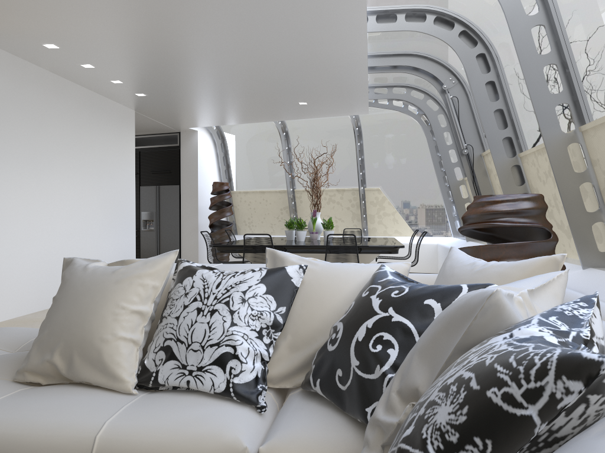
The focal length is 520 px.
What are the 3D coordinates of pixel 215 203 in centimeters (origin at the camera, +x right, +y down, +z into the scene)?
(-168, -45, 1014)

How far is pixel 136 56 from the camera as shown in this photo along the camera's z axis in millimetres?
5841

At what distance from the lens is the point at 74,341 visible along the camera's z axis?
1.87 m

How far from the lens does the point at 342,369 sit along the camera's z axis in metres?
1.59

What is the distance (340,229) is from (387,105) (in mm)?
2967

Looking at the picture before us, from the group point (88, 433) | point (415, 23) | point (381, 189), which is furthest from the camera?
point (381, 189)

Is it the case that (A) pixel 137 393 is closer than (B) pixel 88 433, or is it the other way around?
(B) pixel 88 433

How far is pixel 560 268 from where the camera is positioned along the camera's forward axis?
1.58 meters

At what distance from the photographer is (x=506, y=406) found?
0.67m

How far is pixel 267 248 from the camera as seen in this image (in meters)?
2.22

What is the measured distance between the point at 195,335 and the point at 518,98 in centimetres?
429

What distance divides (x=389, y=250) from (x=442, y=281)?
4.63 m

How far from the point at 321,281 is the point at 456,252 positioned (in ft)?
1.78

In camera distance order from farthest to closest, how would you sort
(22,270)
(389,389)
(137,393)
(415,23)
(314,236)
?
(314,236) > (22,270) > (415,23) > (137,393) > (389,389)

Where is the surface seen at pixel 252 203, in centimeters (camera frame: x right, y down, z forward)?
(-111, -51, 1165)

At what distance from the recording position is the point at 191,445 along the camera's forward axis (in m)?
1.47

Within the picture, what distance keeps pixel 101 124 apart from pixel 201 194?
133 inches

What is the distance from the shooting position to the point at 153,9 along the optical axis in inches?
178

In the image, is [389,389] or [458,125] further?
[458,125]

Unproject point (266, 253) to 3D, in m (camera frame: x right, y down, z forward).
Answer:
(-0.15, 0.11, 2.20)

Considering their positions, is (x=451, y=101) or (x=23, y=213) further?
(x=451, y=101)

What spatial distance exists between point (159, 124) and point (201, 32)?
5157 mm

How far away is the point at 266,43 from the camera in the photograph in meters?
5.42
